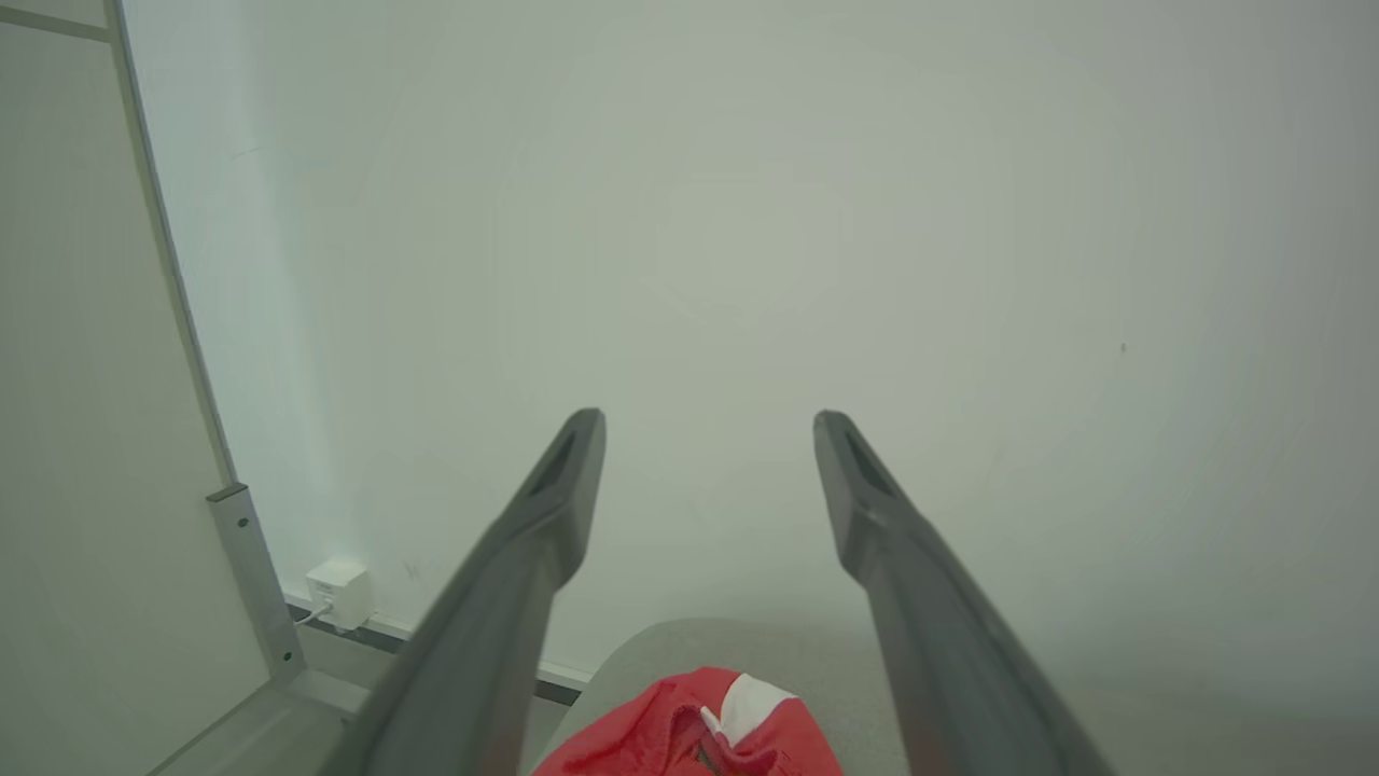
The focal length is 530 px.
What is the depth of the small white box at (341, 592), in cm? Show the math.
Real size ≈ 11.4 cm
Opposite edges: (334, 559), (349, 630)
Size in the image = √((349 − 334)² + (630 − 559)²) = 73 px
Distance from the camera = focal length × real size / size in the image = 530 × 11.4 / 73 = 82.8 cm
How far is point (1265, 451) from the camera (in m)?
0.407
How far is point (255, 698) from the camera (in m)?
0.735
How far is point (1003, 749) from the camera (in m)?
0.050
